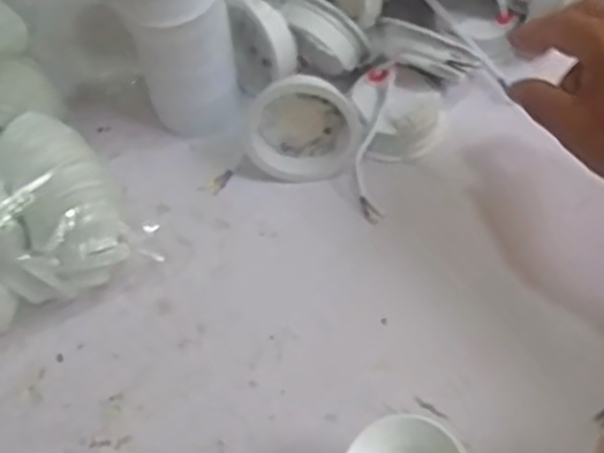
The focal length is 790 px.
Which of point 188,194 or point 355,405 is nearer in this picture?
point 355,405

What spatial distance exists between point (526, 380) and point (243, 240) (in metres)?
0.192

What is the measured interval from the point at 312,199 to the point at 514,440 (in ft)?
0.635

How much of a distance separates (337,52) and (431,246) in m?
0.144

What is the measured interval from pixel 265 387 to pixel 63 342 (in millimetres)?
124

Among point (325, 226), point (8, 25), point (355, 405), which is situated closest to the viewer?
point (355, 405)

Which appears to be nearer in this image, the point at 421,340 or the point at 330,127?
the point at 421,340

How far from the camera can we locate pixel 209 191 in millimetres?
528

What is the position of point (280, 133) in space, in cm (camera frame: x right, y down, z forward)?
(-1.4, -6.1, 52.3)

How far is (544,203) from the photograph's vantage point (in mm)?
500

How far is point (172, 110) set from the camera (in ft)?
1.791

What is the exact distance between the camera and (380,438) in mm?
363

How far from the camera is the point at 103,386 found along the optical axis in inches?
18.21

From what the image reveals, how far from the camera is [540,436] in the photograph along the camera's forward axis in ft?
1.371

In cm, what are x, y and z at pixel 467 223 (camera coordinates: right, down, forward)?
(10.4, -0.2, 49.4)

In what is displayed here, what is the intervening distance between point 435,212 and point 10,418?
0.906 ft

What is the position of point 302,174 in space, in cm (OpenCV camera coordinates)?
(0.1, -3.4, 51.9)

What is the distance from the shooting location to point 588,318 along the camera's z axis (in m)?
0.454

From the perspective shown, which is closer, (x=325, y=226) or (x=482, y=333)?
(x=482, y=333)

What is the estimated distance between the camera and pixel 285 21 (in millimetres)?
521

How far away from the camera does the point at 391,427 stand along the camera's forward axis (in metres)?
0.365

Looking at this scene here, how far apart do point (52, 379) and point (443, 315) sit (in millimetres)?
229

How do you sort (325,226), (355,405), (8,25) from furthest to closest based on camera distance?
(8,25)
(325,226)
(355,405)
